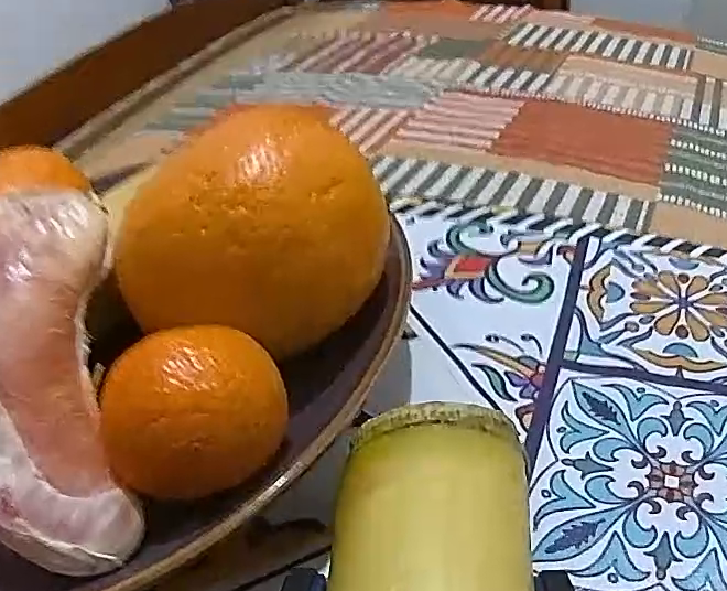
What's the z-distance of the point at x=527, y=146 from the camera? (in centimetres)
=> It's 70.2 cm away.
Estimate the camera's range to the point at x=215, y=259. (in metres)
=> About 0.138 m.
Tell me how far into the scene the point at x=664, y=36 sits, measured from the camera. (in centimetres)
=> It's roughly 102.6 cm from the lens.
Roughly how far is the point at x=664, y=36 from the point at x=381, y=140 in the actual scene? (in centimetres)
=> Around 62.0 cm, point to point.
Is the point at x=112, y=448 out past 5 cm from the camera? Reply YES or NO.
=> YES.
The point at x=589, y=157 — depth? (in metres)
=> Depth: 0.674 m.
